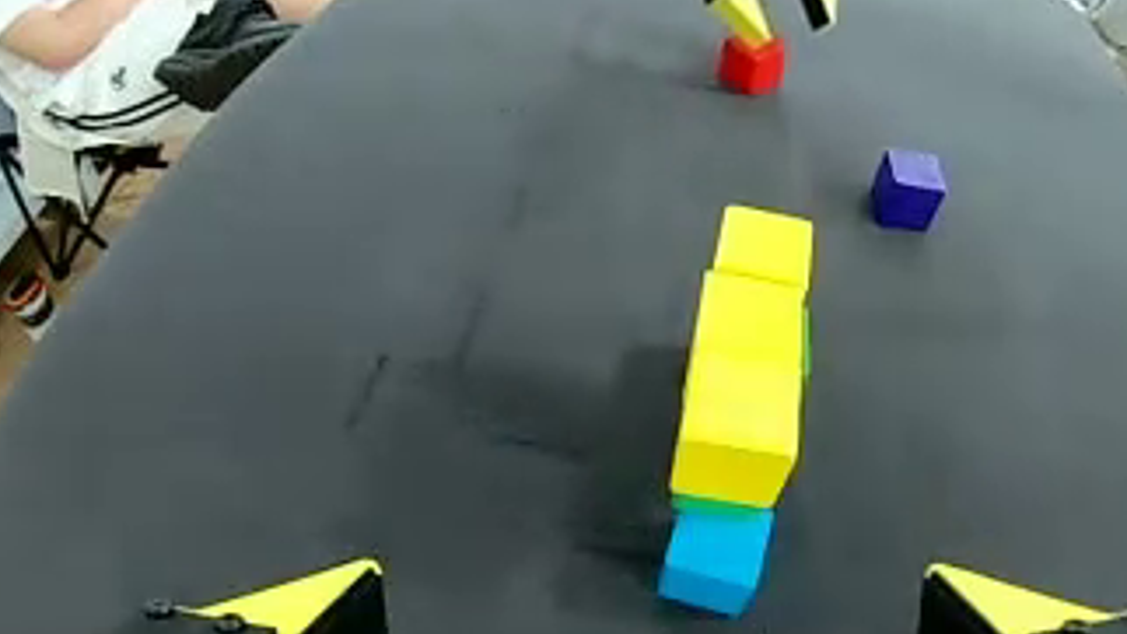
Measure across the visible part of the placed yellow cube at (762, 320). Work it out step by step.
Real size ≈ 3.2 cm
Edge pixels: (697, 311), (804, 327)
Apparent size = √((804 - 697)² + (327 - 311)²) = 108 px
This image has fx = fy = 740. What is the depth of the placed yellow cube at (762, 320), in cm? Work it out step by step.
Depth = focal length × real size / apparent size = 740 × 3.2 / 108 = 21.9 cm
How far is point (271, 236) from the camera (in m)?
0.337
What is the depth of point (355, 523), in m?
0.250
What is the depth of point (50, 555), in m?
0.213
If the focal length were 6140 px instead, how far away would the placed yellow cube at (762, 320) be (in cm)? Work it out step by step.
Depth = focal length × real size / apparent size = 6140 × 3.2 / 108 = 181.9 cm
